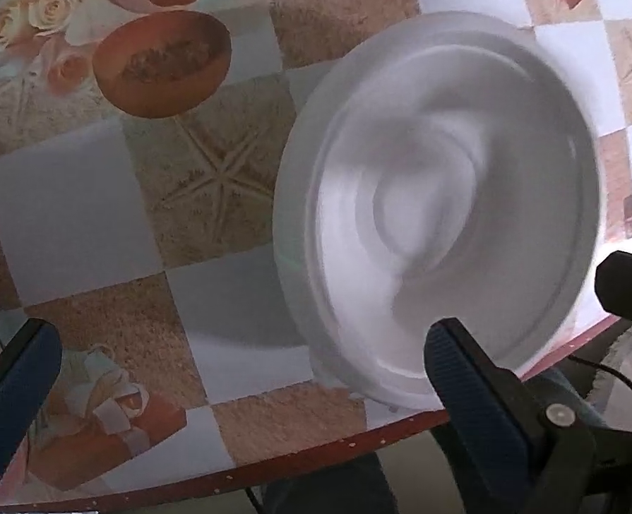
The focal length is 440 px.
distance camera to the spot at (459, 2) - 0.163m.
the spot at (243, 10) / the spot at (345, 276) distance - 0.106m.
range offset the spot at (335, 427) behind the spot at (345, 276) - 0.045m.
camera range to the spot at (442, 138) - 0.168m.
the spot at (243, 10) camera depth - 0.145m.
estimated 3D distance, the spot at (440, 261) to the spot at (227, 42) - 0.124m.
